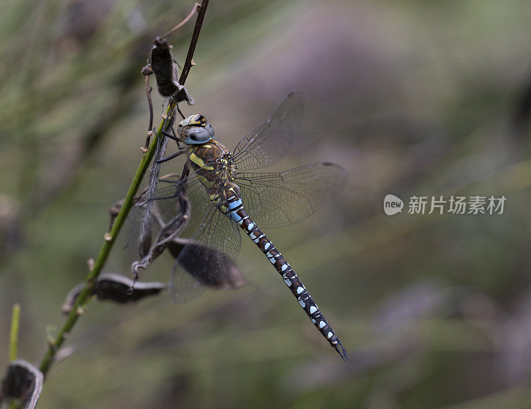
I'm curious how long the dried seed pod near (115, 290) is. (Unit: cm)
I make the dried seed pod near (115, 290) about 1.9 cm.
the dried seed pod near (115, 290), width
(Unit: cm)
It's about 0.6 cm across.
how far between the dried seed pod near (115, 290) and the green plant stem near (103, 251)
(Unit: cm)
Straight line: 1.0 cm.
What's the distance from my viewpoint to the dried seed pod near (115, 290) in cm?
About 14.0 cm.
